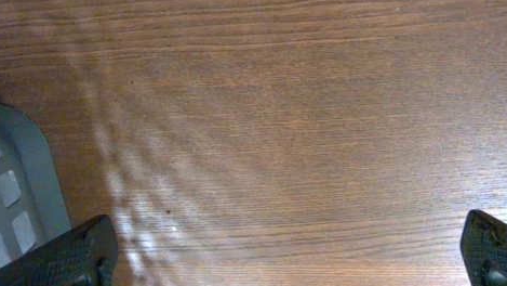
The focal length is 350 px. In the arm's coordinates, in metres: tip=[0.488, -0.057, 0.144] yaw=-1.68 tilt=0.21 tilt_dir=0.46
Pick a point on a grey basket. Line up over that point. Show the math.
Grey basket: pixel (5, 213)
Spot straight below the gripper: (316, 96)
Offset right in the picture ≈ -0.193 m
Offset up in the picture ≈ -0.069 m
Picture right, in the arm's axes = (cos(yaw), sin(yaw)) = (cos(-1.68), sin(-1.68)) = (-0.109, -0.994)
Picture up, in the arm's axes = (-sin(yaw), cos(yaw)) = (0.994, -0.109)
Move = offset right × picture right + offset up × picture up = -0.193 × (-0.109, -0.994) + (-0.069) × (0.994, -0.109) = (-0.048, 0.199) m
Target = tip + move = (0.488, -0.057) + (-0.048, 0.199) = (0.440, 0.142) m
Length of the move = √((-0.048)² + 0.199²) = 0.205 m
Already lined up (within 0.02 m)? 0.205 ≥ 0.02, so no
